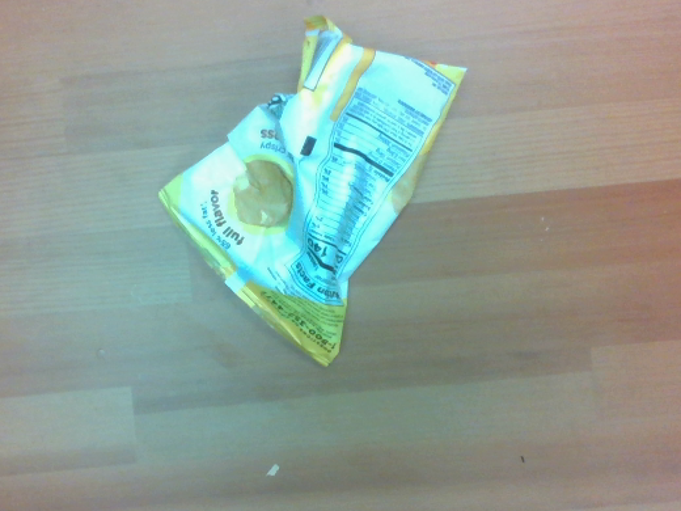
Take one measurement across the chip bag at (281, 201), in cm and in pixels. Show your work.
Real span ≈ 13.6 cm
Opposite edges: (237, 296), (356, 45)
Apparent span = √((356 − 237)² + (296 − 45)²) = 278 px
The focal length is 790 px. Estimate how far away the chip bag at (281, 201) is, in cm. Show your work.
Distance from the camera = focal length × real span / apparent span = 790 × 13.6 / 278 = 38.6 cm
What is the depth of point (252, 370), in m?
0.419
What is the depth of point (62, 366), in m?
0.420
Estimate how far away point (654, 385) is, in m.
0.416
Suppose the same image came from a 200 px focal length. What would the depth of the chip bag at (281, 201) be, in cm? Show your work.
Distance from the camera = focal length × real span / apparent span = 200 × 13.6 / 278 = 9.8 cm
